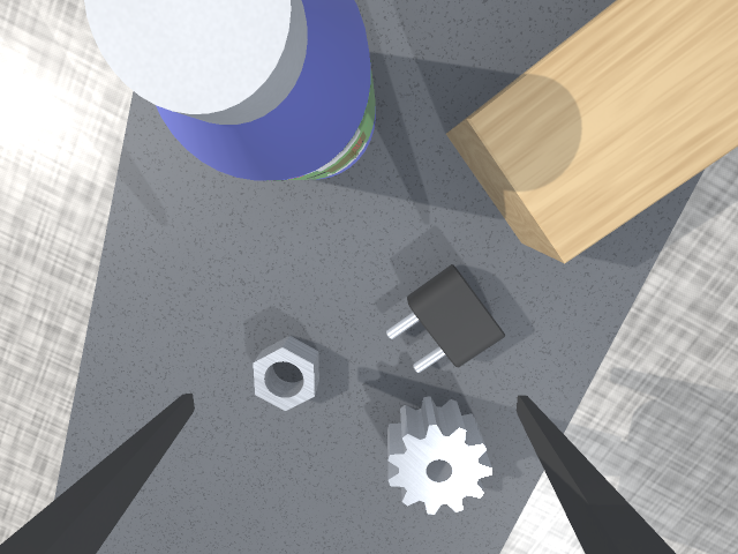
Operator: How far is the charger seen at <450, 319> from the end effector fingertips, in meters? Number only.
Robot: 0.052
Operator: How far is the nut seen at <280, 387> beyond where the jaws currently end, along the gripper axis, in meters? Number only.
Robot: 0.045
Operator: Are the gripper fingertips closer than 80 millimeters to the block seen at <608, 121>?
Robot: No
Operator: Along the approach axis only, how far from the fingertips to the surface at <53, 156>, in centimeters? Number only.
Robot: 5.6
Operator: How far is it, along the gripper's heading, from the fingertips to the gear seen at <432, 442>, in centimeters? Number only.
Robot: 2.9
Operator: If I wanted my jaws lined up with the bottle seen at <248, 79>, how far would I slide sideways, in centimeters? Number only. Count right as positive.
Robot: -1.1
